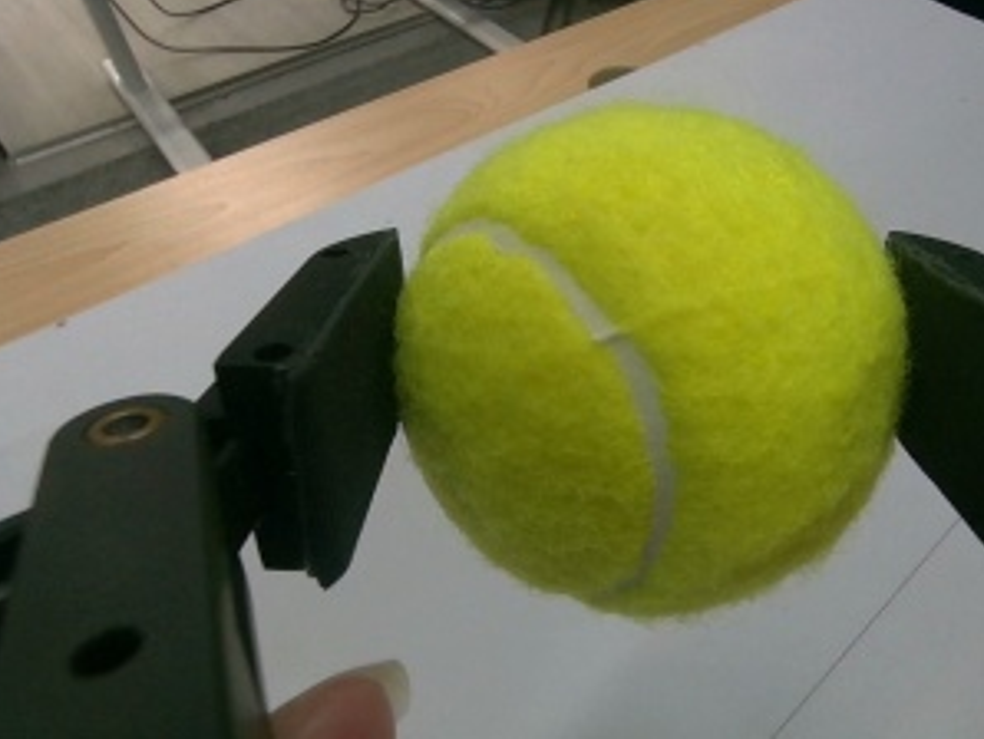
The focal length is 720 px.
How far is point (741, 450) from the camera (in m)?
0.082
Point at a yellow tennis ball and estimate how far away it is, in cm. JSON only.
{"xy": [652, 351], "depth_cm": 7.9}
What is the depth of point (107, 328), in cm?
30.2
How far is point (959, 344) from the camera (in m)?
0.092
